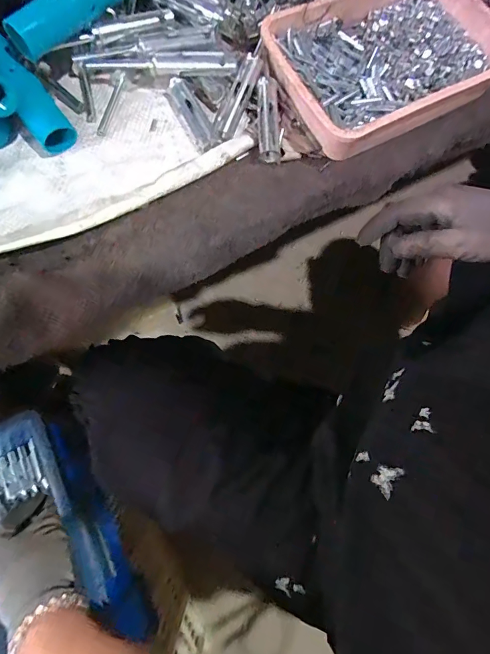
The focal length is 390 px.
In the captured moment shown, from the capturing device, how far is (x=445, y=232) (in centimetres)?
32.3

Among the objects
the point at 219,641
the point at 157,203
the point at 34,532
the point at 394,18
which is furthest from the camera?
the point at 219,641

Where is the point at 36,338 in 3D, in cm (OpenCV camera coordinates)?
(-15.5, 0.5, 30.2)

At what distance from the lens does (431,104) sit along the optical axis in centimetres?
30.1

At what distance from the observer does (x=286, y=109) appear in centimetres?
33.8

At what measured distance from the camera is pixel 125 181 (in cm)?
32.2

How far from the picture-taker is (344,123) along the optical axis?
0.32 metres

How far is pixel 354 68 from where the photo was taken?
1.080 ft

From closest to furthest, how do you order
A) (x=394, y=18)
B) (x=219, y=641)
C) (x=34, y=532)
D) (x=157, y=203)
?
(x=157, y=203)
(x=394, y=18)
(x=34, y=532)
(x=219, y=641)

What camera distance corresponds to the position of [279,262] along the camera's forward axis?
0.88m

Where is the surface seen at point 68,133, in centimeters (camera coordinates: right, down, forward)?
(-14.4, -16.2, 31.8)

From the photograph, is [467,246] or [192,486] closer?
[467,246]

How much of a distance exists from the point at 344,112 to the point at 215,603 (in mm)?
861

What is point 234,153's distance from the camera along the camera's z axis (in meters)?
0.33

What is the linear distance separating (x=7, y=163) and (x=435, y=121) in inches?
15.07

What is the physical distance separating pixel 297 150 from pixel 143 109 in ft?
0.48

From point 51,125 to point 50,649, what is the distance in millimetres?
411

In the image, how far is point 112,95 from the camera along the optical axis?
34.3 cm

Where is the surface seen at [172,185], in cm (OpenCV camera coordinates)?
(-5.8, -12.0, 31.9)

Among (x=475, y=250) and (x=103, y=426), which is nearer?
(x=475, y=250)

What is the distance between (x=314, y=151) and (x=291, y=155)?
0.92 inches

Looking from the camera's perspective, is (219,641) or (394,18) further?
(219,641)

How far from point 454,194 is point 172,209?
24.1 cm
